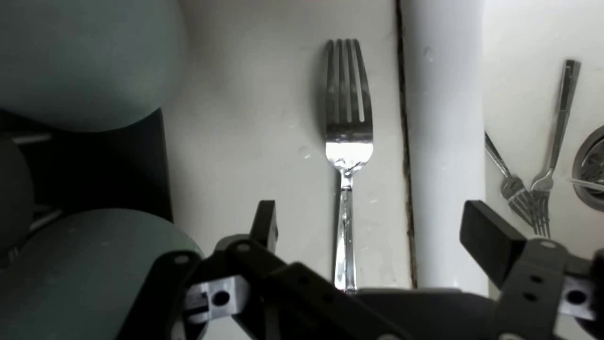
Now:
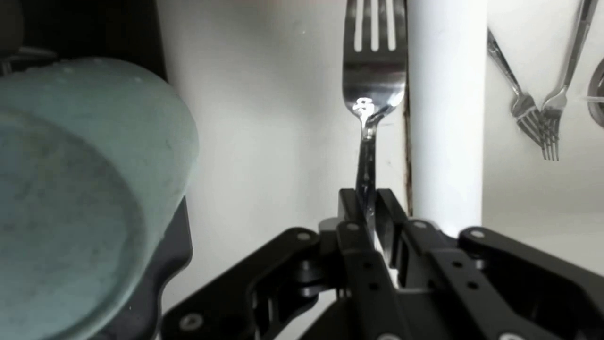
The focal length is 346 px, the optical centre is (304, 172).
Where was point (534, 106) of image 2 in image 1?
[523, 188]
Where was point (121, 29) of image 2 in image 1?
[131, 162]
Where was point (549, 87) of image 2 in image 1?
[536, 171]
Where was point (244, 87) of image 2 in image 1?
[252, 210]
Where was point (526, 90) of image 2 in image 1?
[515, 173]
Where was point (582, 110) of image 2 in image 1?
[569, 190]
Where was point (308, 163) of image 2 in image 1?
hidden
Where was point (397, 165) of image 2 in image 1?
[404, 283]
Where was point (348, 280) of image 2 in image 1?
on the gripper
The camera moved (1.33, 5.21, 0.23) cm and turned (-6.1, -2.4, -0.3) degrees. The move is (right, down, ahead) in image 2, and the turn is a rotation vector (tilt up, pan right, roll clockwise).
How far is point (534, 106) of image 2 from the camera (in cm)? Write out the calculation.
Match in image 1: (523, 188)
Lens distortion: small
With the camera's turn undone = (523, 188) rotated by (6.1, 2.4, 0.3) degrees = (544, 152)
Disparity in y = 152 - 106 = 46 px
Pixels from centre = 152 - 172 = -20 px
Depth = (focal length * move down - pixels from centre * move ahead) / disparity = (346 * 5.21 - (-20) * 0.23) / 46 = (1802.66 - (-4.6)) / 46 = 1807.26 / 46 = 39.3 cm
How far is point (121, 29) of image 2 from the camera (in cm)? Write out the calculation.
Match in image 1: (131, 162)
Lens distortion: small
With the camera's turn undone = (131, 162) rotated by (6.1, 2.4, 0.3) degrees = (147, 125)
Disparity in y = 125 - 29 = 96 px
Pixels from centre = 125 - 172 = -47 px
Depth = (focal length * move down - pixels from centre * move ahead) / disparity = (346 * 5.21 - (-47) * 0.23) / 96 = (1802.66 - (-10.81)) / 96 = 1813.47 / 96 = 18.9 cm
